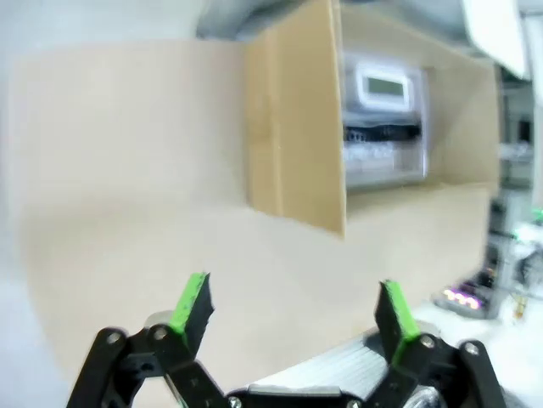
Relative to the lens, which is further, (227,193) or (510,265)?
(510,265)

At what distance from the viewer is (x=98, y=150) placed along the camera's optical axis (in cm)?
36.5

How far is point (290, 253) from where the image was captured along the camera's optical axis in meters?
0.527

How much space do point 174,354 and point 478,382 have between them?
0.313ft

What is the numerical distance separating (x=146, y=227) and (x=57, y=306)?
0.615 ft

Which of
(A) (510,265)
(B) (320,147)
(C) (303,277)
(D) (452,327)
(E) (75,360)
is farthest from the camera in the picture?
(A) (510,265)

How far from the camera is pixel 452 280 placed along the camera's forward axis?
2.673 ft

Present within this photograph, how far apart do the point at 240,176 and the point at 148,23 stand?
1.012m

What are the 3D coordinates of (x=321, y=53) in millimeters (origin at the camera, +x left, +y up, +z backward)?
(-46, 144, -258)

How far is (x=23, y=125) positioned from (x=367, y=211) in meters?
0.509

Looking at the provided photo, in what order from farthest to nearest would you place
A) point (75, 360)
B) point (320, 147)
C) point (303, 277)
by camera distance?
point (303, 277) > point (75, 360) > point (320, 147)

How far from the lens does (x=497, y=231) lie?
56.99 inches

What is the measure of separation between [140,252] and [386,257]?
503 mm

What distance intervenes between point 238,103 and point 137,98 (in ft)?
0.494

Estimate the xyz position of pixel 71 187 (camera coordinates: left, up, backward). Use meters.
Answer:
(0.271, 0.029, -0.354)

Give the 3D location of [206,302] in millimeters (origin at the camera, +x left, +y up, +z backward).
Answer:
(29, -42, -131)

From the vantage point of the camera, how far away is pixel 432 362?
8.5cm

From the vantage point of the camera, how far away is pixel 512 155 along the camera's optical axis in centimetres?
125.8

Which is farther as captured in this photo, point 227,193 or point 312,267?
point 312,267

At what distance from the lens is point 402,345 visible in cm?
9.5

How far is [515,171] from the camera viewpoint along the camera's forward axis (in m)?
2.299

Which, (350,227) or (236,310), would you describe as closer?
(236,310)

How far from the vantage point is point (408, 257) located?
2.247 feet
